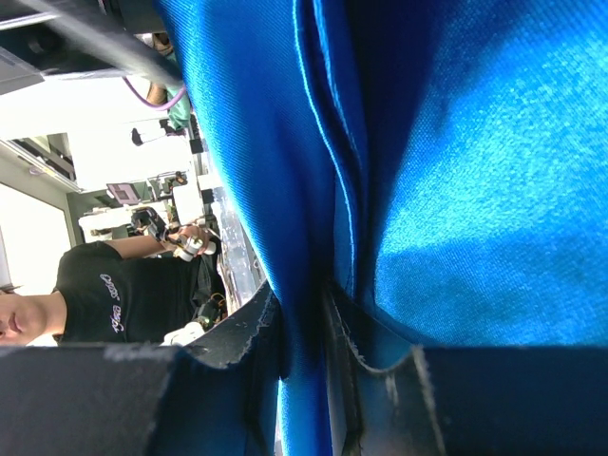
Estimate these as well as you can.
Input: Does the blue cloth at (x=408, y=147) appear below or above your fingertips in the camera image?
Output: In the camera image, the blue cloth at (x=408, y=147) is above the fingertips.
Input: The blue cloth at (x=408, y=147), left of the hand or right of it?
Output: To center on the blue cloth at (x=408, y=147), the arm must translate right.
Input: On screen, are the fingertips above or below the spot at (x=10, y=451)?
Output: The fingertips appear above the spot at (x=10, y=451) in the camera image.
